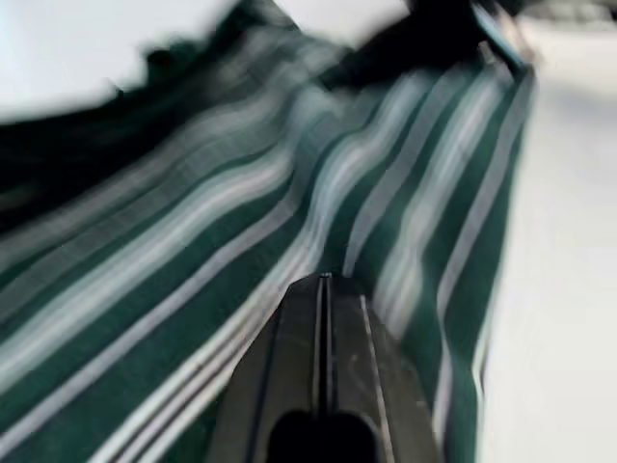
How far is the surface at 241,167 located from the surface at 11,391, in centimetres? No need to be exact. 11 cm.
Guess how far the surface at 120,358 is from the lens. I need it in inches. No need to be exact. 4 in.
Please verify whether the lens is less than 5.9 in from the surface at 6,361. Yes.
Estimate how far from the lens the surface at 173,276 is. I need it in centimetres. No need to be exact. 10 cm.
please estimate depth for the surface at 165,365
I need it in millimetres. 92 mm.
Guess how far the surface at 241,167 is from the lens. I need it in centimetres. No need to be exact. 13 cm.
